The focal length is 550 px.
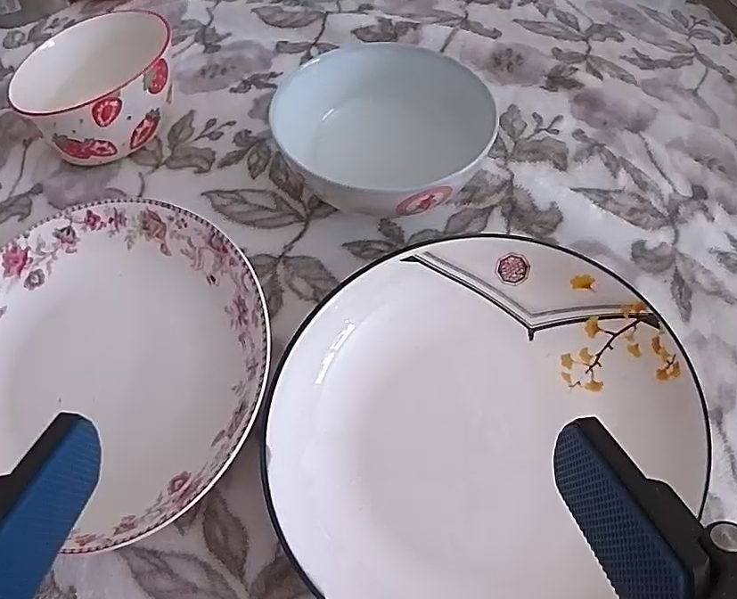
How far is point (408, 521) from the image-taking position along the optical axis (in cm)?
21.0

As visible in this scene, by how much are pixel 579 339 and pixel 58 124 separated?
30.0 cm

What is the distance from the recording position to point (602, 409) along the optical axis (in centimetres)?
23.0

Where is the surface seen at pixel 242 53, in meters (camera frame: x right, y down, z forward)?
(-0.092, -0.183, 0.373)

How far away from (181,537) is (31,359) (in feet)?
0.400

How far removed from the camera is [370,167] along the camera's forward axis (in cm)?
28.6

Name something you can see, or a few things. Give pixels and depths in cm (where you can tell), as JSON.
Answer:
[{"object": "pale blue bowl", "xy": [385, 125], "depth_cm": 29.5}, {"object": "strawberry bowl", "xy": [95, 89]}, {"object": "rose-rimmed plate", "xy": [109, 343], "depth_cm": 24.8}]

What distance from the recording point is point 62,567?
193 mm

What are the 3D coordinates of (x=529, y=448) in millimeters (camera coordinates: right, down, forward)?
(70, 65, 224)

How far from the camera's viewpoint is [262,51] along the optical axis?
1.228 ft

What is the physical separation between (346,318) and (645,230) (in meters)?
0.179

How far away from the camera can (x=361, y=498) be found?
21.4 cm

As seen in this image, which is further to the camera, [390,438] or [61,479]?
[390,438]

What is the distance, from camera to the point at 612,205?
29.3 centimetres

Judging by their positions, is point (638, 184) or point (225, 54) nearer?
point (638, 184)

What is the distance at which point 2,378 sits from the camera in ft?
0.772

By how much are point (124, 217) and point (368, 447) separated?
171 mm

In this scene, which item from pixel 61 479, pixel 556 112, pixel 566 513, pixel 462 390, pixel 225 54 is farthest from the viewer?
pixel 225 54
